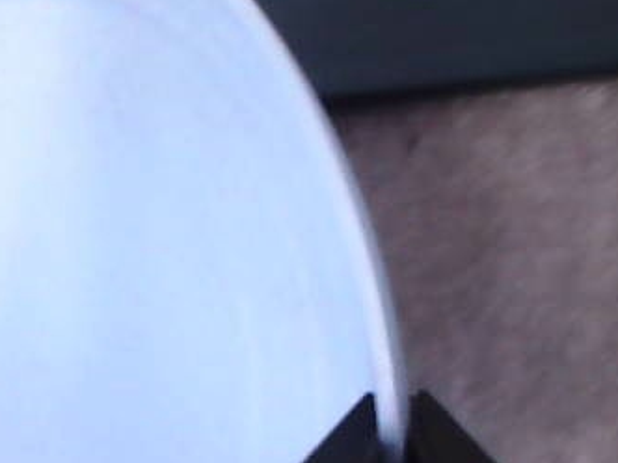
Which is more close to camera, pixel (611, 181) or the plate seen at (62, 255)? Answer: plate seen at (62, 255)
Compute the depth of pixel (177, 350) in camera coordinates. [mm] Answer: 162
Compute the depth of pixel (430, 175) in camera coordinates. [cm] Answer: 25.9
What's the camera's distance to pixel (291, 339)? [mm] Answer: 143
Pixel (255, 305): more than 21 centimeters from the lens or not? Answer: No
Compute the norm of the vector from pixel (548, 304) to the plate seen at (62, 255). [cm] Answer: 12.7
